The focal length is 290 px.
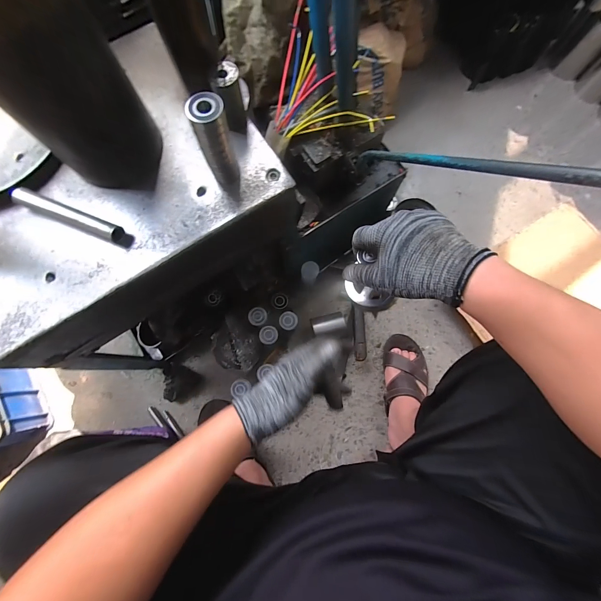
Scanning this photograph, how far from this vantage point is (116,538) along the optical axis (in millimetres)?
242

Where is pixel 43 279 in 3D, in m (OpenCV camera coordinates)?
(-0.338, -0.028, 0.379)

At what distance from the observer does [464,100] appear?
0.991 meters

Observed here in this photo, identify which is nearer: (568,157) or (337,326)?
(337,326)

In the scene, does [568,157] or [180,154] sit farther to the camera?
[568,157]

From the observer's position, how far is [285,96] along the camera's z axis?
19.75 inches

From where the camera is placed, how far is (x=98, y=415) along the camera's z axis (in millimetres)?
750

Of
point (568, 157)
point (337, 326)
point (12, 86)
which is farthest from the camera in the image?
point (568, 157)

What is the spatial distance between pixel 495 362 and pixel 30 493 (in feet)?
1.694

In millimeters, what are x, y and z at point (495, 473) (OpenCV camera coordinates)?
(221, 196, 327)

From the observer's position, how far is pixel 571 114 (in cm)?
97.3

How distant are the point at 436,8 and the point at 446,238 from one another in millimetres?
1101

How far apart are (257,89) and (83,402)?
0.851 m

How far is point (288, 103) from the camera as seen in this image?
1.647 ft

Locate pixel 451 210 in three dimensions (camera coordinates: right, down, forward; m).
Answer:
(0.461, -0.275, 0.883)

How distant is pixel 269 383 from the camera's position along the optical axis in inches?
12.90

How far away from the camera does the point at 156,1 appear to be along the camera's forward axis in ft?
0.987

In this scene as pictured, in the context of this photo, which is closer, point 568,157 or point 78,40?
point 78,40

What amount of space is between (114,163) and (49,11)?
14.6 centimetres

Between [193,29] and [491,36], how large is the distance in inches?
40.45

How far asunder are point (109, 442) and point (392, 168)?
681 mm

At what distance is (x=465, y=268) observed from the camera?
0.264m

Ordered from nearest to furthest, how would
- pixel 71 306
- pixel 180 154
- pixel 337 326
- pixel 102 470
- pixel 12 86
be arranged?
pixel 12 86, pixel 102 470, pixel 71 306, pixel 180 154, pixel 337 326
